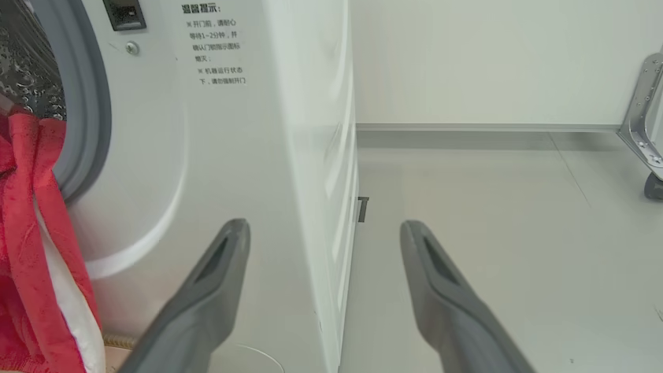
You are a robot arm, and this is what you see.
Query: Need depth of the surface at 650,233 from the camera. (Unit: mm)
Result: Estimated at 688 millimetres.
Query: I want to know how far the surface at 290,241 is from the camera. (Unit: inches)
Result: Around 12.1 inches.
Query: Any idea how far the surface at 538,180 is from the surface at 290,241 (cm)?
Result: Approximately 72.4 centimetres.
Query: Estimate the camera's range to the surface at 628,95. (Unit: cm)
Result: Around 82.8 centimetres.
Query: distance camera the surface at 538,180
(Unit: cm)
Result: That's 85.0 centimetres.
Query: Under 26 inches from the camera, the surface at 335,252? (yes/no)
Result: Yes
